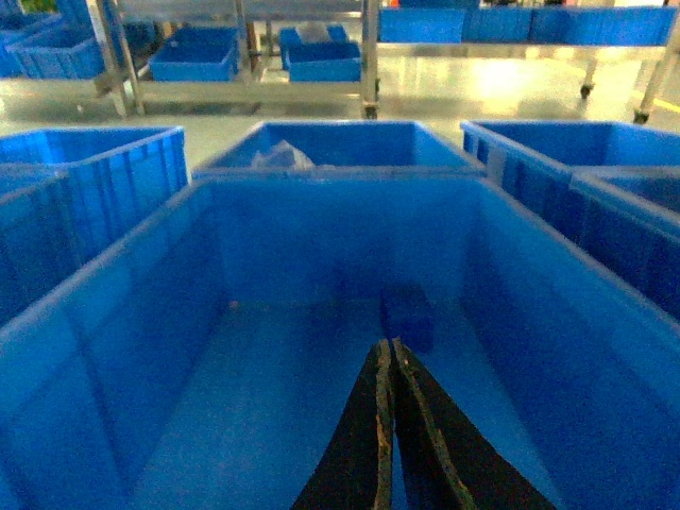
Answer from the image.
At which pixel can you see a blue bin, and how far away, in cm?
(x=318, y=318), 49.9 centimetres
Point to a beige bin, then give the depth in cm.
Can't see any beige bin.
